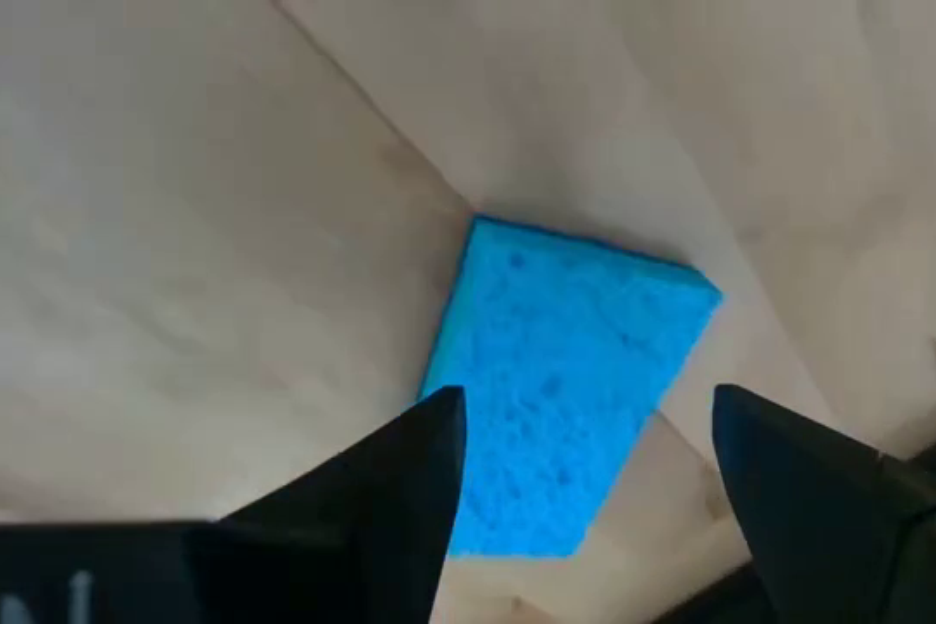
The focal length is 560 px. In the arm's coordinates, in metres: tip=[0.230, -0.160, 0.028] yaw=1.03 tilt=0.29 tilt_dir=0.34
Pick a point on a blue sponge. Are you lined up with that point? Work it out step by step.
Blue sponge: pixel (576, 318)
Going straight down, the gripper lands at: (560, 339)
Gap right in the picture ≈ 0.004 m
Gap up in the picture ≈ 0.006 m
Picture right, in the arm's axes = (cos(yaw), sin(yaw)) = (cos(1.03), sin(1.03)) = (0.515, 0.857)
Picture up, in the arm's axes = (-sin(yaw), cos(yaw)) = (-0.857, 0.515)
Move = gap right × picture right + gap up × picture up = 0.004 × (0.515, 0.857) + 0.006 × (-0.857, 0.515) = (-0.003, 0.007) m
Goal = tip + move = (0.230, -0.160) + (-0.003, 0.007) = (0.227, -0.153) m
Length of the move = √((-0.003)² + 0.007²) = 0.008 m
Lined up (within 0.02 m)? 0.008 < 0.02, so yes
